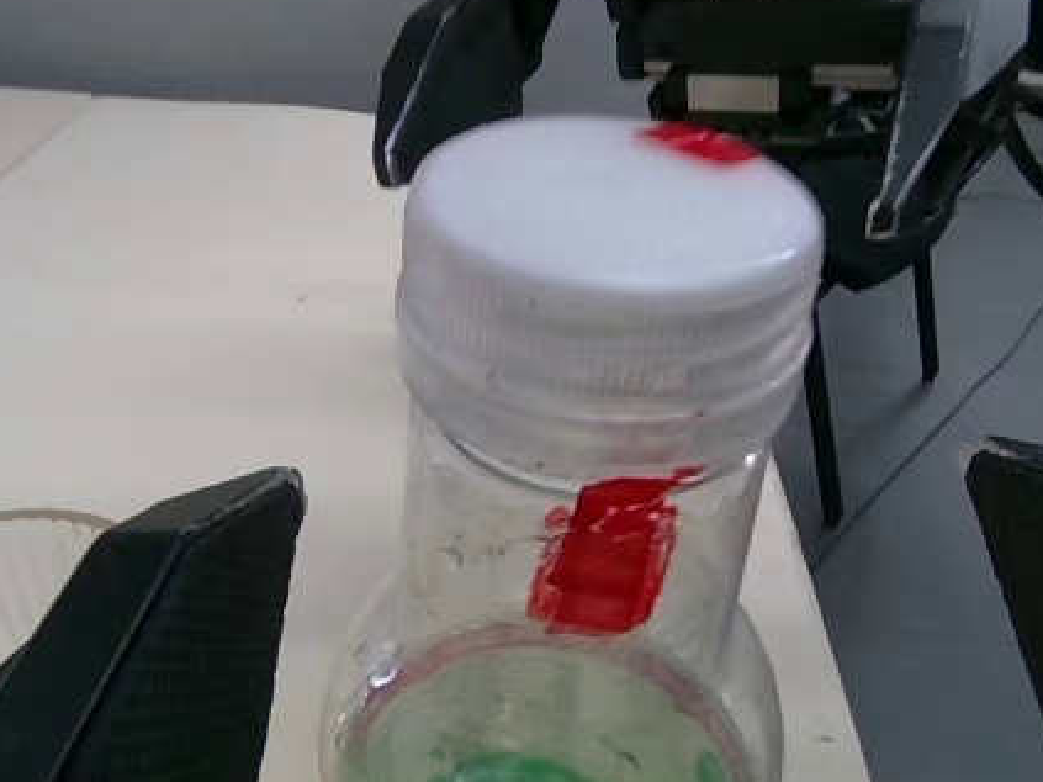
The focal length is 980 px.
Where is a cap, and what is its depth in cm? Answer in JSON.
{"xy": [607, 287], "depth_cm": 7.2}
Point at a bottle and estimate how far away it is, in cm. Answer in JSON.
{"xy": [541, 247], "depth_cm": 7.5}
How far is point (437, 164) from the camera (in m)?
0.087
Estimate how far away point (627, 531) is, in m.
0.086
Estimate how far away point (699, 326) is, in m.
0.075
